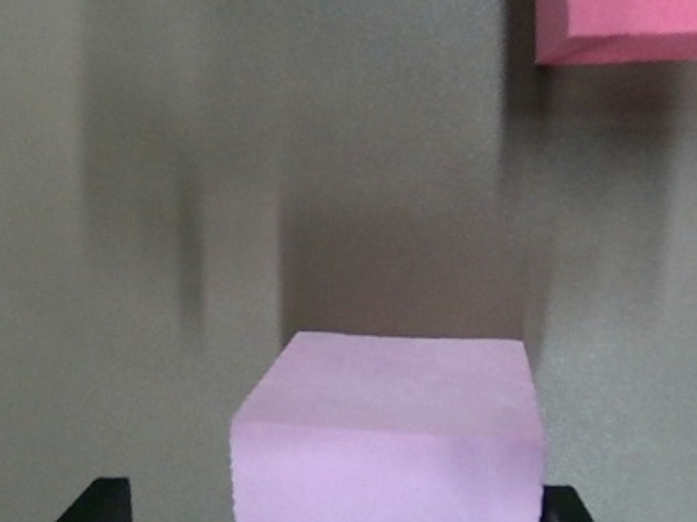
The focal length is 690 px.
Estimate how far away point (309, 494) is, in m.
0.14
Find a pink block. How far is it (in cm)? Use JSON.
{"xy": [387, 455], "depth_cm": 13.7}
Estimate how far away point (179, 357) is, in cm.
20.4
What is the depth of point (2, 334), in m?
0.21
